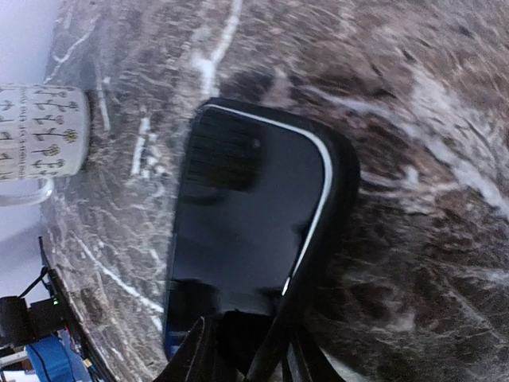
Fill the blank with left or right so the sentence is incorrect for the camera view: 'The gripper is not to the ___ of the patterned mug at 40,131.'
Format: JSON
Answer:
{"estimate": "right"}
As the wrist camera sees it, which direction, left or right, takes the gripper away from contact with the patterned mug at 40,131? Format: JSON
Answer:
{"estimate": "right"}
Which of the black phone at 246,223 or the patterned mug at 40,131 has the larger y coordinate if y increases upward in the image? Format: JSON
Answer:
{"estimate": "the patterned mug"}
